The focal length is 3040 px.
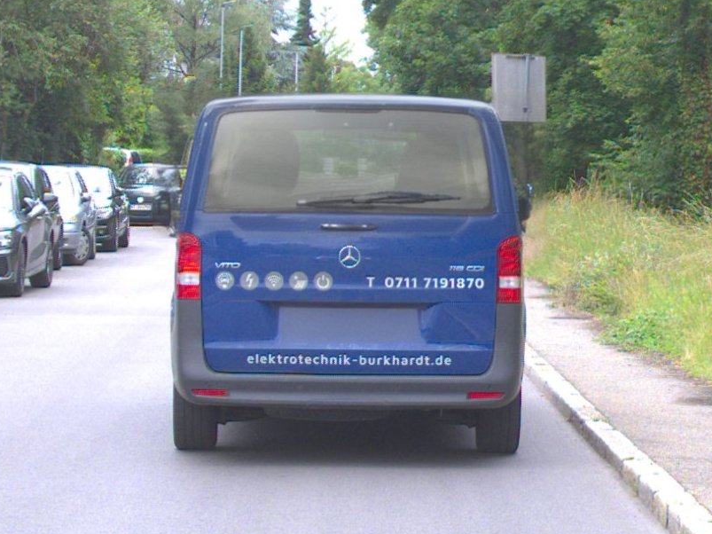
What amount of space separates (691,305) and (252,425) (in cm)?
1070

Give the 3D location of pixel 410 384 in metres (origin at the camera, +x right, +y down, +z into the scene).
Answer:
(0.27, 0.58, 15.05)

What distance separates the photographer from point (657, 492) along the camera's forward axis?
14404 mm

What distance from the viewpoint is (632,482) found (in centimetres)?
1525

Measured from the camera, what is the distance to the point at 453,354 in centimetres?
1505

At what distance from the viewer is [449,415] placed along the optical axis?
590 inches

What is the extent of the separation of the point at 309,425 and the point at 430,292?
934mm

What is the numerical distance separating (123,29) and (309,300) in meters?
57.1

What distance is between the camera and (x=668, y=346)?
81.3ft

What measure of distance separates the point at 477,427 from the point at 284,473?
1.11 m

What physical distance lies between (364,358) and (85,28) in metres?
56.2

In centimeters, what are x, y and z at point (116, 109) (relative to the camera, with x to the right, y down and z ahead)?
(-597, -390, 7599)

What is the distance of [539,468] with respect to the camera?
627 inches

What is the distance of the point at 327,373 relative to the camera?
49.5 ft

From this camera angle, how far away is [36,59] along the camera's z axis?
2785 inches

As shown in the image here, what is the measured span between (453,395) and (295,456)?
5.58ft

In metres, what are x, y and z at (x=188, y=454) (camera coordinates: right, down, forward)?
(-0.87, 0.97, 15.83)

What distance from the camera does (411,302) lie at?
15.0 meters
